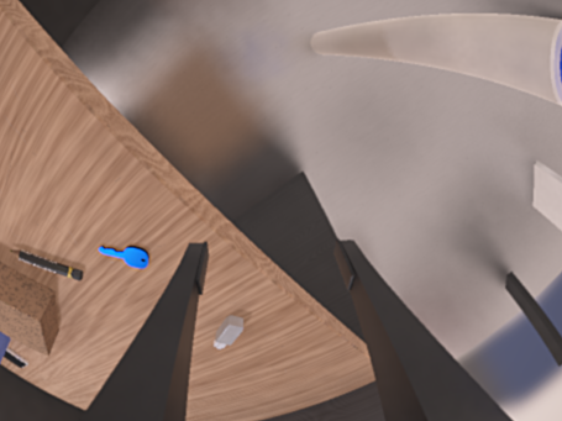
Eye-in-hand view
Compared with the key at (130, 254), the plug at (229, 331) is farther from the lens by 5.2 cm.
Of the point at (205, 322) and the point at (95, 12), the one farther from the camera is the point at (95, 12).
Between the pencil at (48, 264) and the point at (435, 94), the lens is nearest to the pencil at (48, 264).
Taking depth into account, the pencil at (48, 264) and the plug at (229, 331) are 18.6 cm apart.
